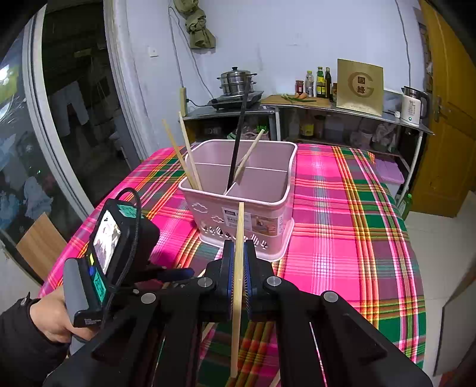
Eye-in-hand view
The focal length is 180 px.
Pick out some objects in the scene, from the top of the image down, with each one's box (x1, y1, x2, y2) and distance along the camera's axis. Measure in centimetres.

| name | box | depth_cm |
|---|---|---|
| gold paper bag | [336, 59, 383, 116] | 70.6 |
| green bottle | [315, 66, 326, 98] | 109.9 |
| dark glass bottle | [325, 67, 333, 101] | 103.0 |
| clear plastic bottle | [305, 71, 314, 96] | 113.0 |
| wooden cutting board | [260, 95, 332, 108] | 106.3 |
| purple plastic storage box | [179, 140, 297, 261] | 23.3 |
| purple plastic storage box | [375, 158, 404, 199] | 97.3 |

